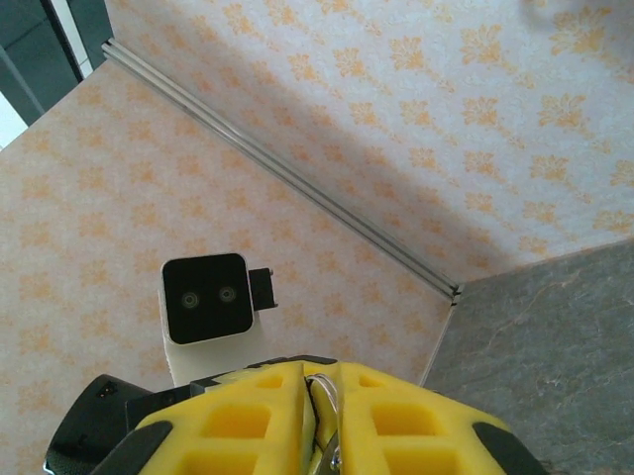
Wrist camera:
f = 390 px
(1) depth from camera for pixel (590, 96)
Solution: Roughly 424 millimeters.
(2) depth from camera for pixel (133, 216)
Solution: Roughly 771 millimeters.
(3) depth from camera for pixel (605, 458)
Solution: Roughly 401 millimeters.
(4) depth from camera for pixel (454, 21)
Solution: Roughly 436 millimeters.
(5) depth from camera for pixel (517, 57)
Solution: Roughly 432 millimeters.
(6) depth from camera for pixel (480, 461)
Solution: Roughly 54 millimeters.
